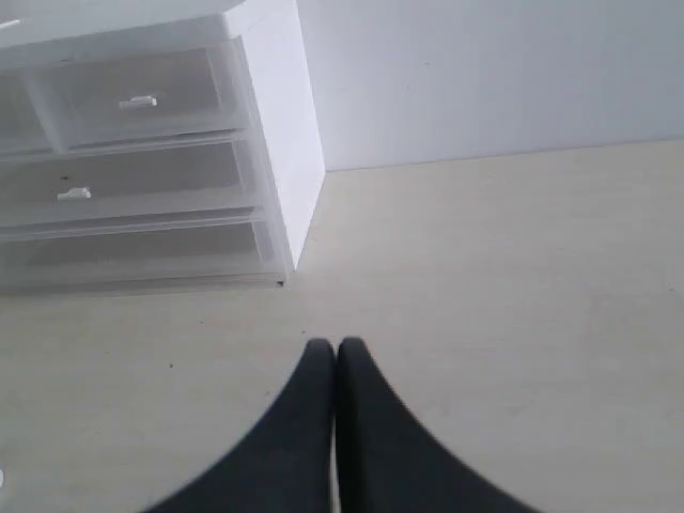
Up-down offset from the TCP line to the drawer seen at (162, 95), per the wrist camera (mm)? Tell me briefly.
29mm up relative to the gripper axis.
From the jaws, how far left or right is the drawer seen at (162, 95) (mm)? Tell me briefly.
Just about 137mm to the left.
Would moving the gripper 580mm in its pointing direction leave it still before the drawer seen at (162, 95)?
no
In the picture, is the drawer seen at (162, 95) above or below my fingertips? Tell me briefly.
In the picture, the drawer seen at (162, 95) is above the fingertips.
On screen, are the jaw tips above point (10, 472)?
Yes.
